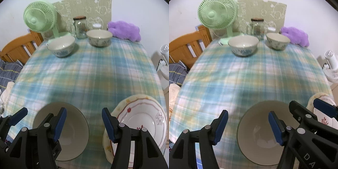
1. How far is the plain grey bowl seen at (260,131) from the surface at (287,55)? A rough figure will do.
364mm
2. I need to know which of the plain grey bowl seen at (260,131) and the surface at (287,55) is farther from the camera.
The surface at (287,55)
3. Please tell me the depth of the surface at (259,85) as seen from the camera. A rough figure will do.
252mm
